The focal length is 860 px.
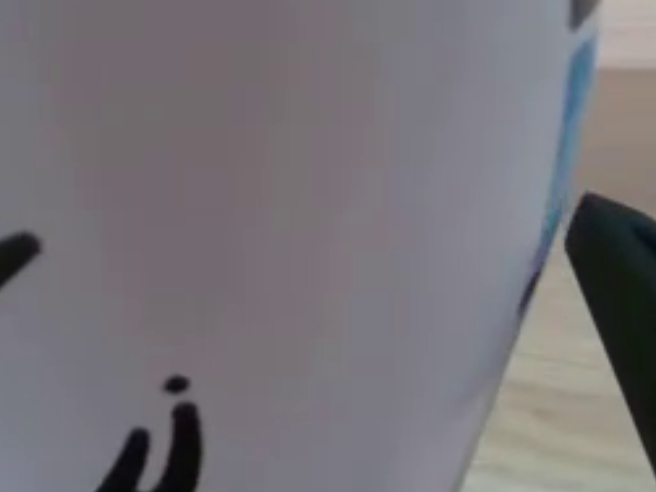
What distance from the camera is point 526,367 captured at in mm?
249

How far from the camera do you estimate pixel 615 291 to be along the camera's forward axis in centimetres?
11.5

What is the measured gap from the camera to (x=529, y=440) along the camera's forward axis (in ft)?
0.744

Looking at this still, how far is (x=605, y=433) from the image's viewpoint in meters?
0.230

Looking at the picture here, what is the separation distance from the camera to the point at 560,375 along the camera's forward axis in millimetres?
246

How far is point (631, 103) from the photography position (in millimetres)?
380

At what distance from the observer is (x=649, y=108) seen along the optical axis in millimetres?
376
